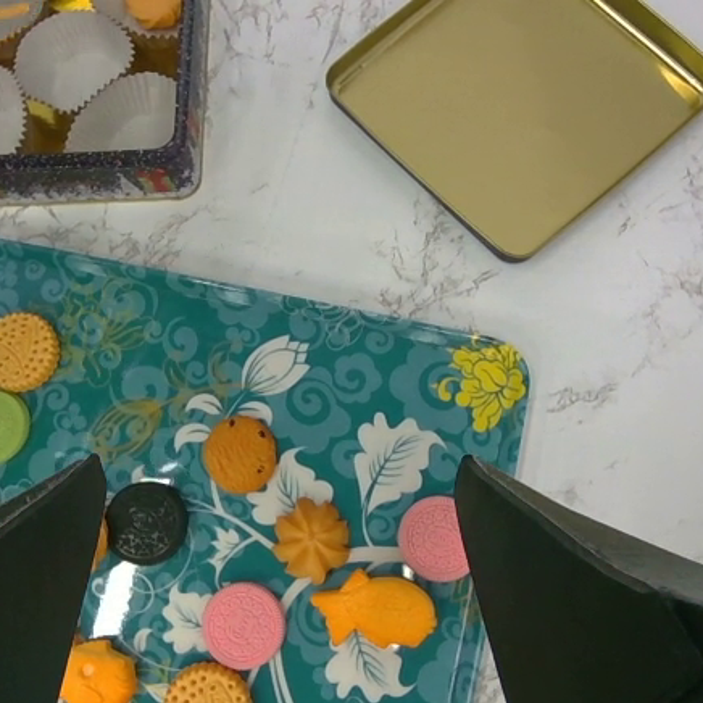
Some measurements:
Would the round orange cookie at 242,444 make it through a 7 centimetres-wide passage? (yes/no)

yes

Please compute the straight-line distance between the round orange cookie at 242,444 and the gold tin at 518,105.

about 26.7 centimetres

